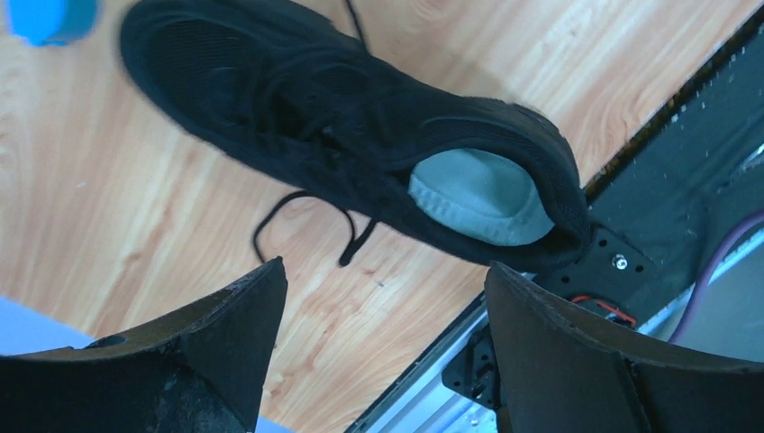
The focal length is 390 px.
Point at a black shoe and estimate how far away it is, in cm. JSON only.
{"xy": [447, 164], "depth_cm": 23.4}
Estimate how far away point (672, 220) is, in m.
0.290
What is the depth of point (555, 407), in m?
0.087
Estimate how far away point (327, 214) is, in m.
0.303
